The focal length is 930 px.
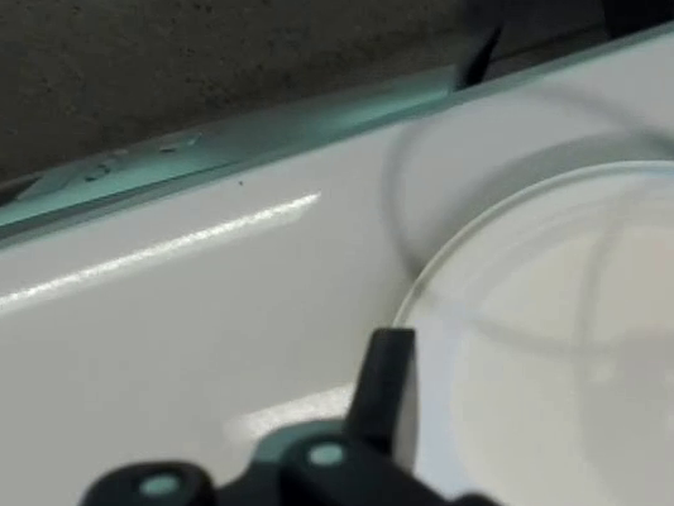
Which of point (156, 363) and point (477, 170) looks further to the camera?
point (156, 363)

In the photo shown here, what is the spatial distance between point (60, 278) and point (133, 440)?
0.08 metres

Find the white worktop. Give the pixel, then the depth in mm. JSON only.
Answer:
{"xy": [55, 423], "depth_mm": 452}

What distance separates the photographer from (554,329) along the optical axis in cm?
39.0

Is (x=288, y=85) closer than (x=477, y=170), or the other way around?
(x=477, y=170)

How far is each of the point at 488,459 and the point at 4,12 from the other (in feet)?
3.50

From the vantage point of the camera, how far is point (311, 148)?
1.288 ft

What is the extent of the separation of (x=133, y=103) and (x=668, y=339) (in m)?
1.01

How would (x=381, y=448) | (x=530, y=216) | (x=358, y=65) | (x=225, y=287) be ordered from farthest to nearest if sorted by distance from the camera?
(x=358, y=65), (x=225, y=287), (x=530, y=216), (x=381, y=448)

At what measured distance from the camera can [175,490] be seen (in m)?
0.11

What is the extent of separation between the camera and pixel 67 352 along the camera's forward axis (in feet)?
1.44

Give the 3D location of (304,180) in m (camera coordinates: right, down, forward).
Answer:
(-0.013, -0.030, 0.395)

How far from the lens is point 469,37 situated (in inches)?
45.74

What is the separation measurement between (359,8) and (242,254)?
2.730ft

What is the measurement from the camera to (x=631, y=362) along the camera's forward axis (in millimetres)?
387

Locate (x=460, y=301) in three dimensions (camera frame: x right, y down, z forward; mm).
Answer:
(53, 21, 393)

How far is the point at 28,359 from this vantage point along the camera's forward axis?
1.456 ft

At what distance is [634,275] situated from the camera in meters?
0.38
